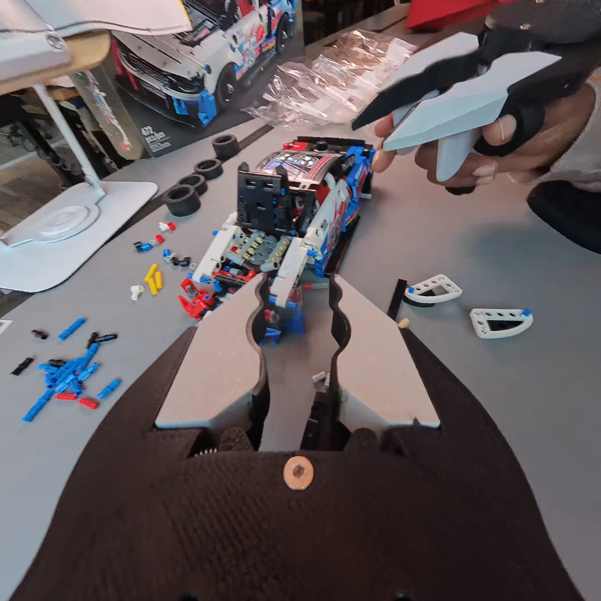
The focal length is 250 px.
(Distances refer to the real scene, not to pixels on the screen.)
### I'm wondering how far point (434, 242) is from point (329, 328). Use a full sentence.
The straight-line distance between point (329, 328) and point (434, 242) is 14.8 centimeters.

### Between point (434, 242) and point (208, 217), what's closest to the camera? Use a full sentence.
Measured from the camera, the closer of point (434, 242) and point (208, 217) is point (434, 242).

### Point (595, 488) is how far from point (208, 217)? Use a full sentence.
From point (208, 217) to point (595, 488) it is 39.6 centimeters.

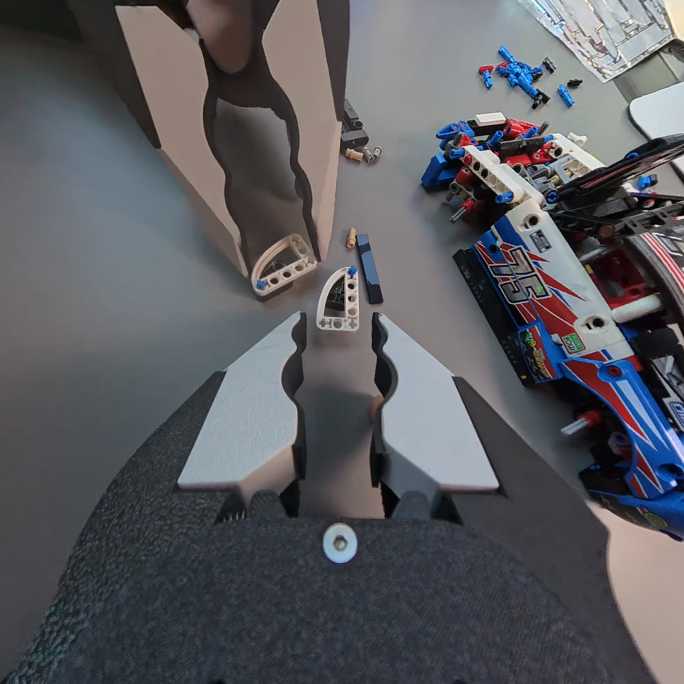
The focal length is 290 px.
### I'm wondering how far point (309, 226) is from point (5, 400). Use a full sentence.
The straight-line distance between point (5, 400) and point (309, 226) is 15.8 centimeters.

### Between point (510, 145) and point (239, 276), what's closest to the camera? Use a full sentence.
Measured from the camera, the closer of point (510, 145) and point (239, 276) is point (239, 276).

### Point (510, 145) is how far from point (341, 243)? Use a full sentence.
From point (341, 243) to point (510, 145) it is 13.2 centimeters.

